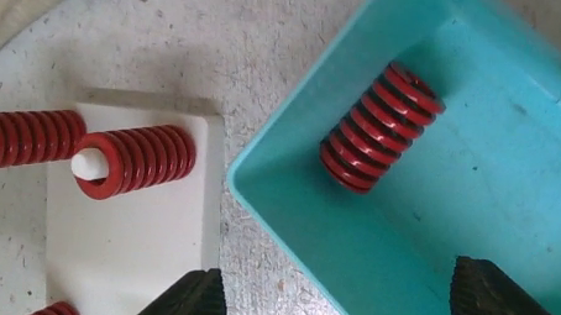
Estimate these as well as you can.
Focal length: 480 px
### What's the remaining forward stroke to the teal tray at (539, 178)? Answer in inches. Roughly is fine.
It's 4 in.

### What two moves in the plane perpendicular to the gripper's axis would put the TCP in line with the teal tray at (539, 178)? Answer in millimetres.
It's 86 mm to the right and 37 mm down.

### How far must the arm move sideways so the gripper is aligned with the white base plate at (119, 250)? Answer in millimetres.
It comes to 123 mm to the left.

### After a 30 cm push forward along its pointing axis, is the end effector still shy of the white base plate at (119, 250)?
no

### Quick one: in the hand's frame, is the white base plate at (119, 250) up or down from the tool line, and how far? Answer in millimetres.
It's 119 mm down.

